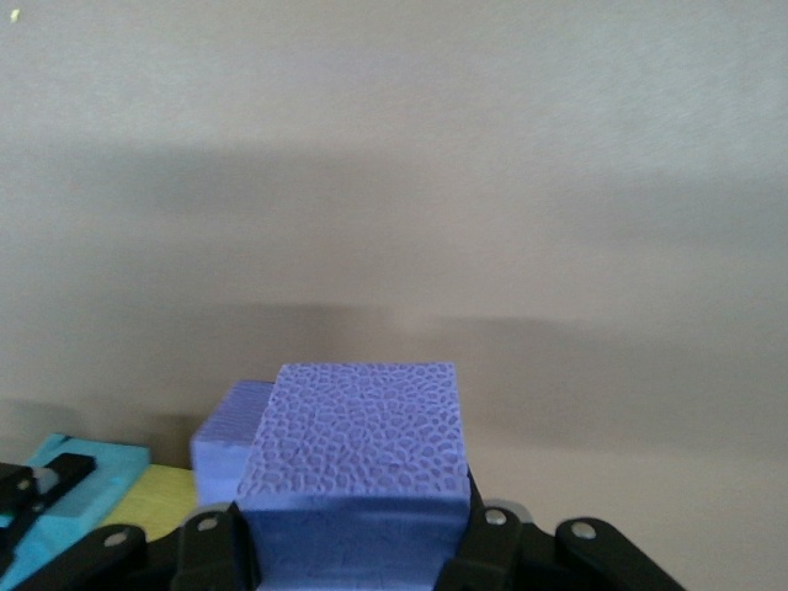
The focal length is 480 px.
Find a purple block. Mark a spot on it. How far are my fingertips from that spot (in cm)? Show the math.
Where the fingertips would meet: pixel (365, 471), depth ~ 16.4 cm
Purple block: pixel (353, 489), depth ~ 11.2 cm
Forward = object depth - fingertip depth = 11.2 - 16.4 = -5.2 cm
Right of the fingertips ~ 0.1 cm
Down from the fingertips ~ -1.4 cm
Distance = sqrt(forward**2 + right**2 + down**2) = sqrt((-5.2)**2 + 0.1**2 + (-1.4)**2) = 5.4 cm
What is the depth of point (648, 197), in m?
0.226
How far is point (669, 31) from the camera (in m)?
0.204
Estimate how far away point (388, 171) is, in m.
0.232
